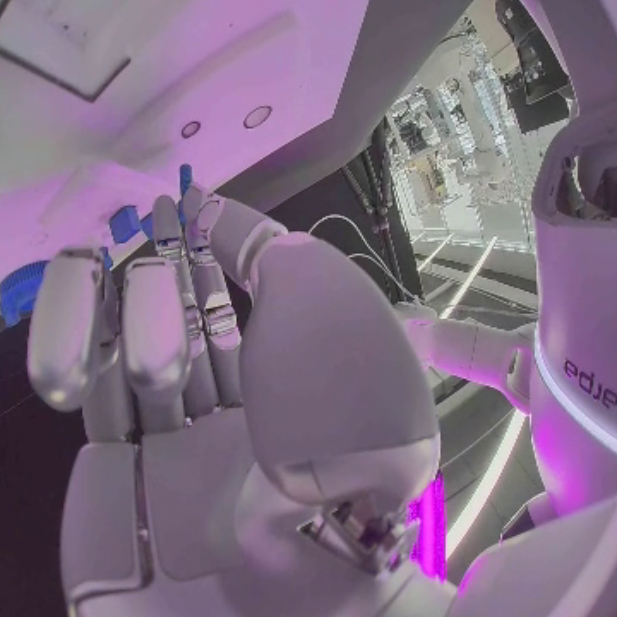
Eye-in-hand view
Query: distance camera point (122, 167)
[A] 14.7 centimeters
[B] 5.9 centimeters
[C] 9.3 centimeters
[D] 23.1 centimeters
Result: C
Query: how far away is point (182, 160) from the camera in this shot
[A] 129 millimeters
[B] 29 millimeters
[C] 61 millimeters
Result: A
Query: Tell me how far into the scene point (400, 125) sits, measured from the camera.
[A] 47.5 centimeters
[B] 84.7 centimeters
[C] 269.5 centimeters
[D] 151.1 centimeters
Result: C
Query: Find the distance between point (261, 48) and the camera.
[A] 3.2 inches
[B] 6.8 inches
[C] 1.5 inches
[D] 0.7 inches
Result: A
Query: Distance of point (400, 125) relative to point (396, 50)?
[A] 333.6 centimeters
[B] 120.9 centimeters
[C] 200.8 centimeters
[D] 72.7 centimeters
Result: A
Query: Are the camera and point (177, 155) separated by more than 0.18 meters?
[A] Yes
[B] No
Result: B
